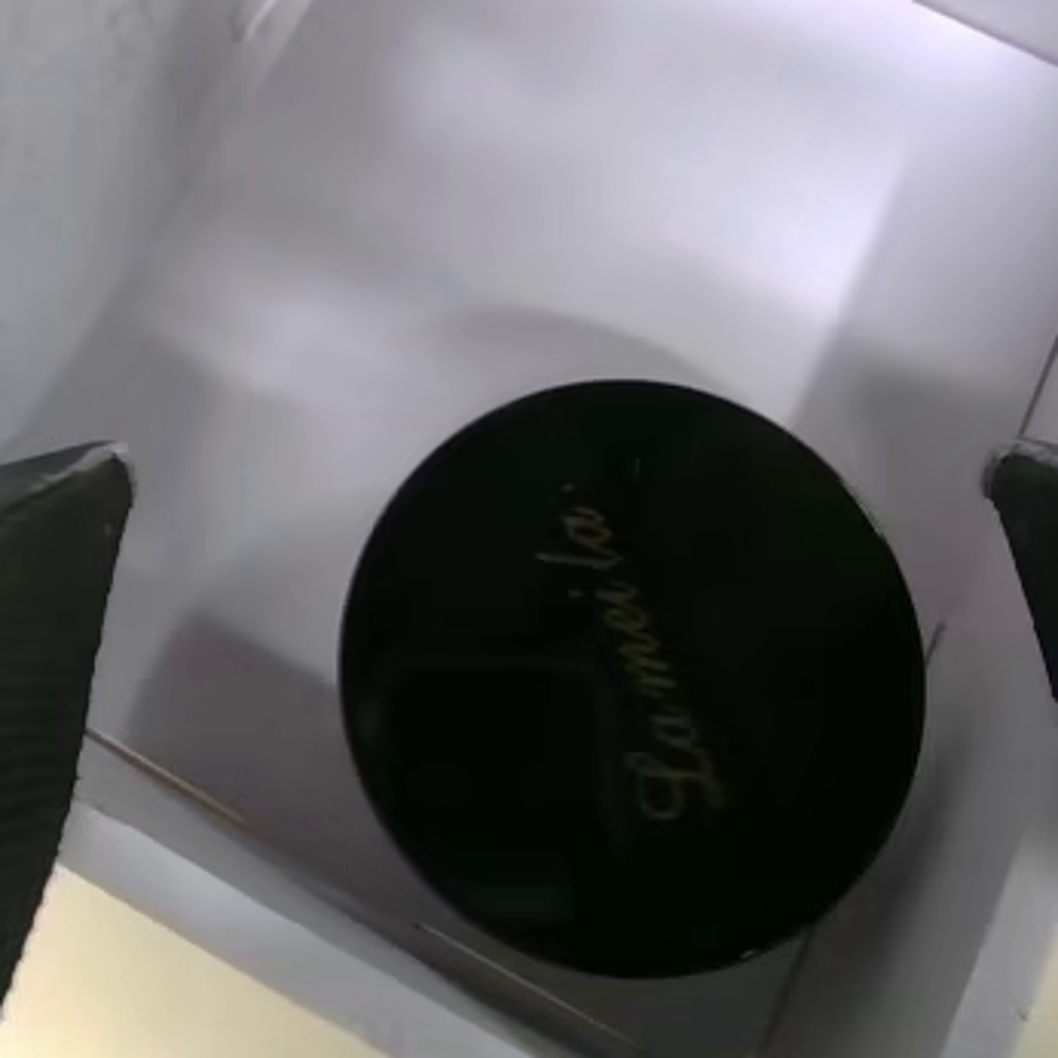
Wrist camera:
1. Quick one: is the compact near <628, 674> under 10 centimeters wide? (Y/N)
Y.
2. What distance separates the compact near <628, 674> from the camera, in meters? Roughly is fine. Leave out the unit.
0.09
